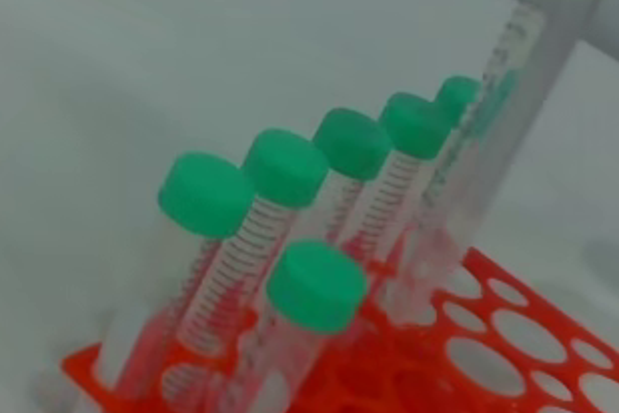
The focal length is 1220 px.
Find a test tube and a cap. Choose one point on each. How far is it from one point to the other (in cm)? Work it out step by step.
Test tube: pixel (205, 197), depth ≈ 27.8 cm
Cap: pixel (315, 281), depth ≈ 26.8 cm
Offset in the image plane ≈ 3.1 cm
Depth offset = 27.8 - 26.8 = 1.0 cm
Total distance = sqrt(offset in the image plane^2 + depth offset^2) = sqrt(3.1^2 + 1.0^2) = 3.3 cm
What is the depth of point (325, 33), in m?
0.725
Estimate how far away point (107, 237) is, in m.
0.467
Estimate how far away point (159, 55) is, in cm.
61.1
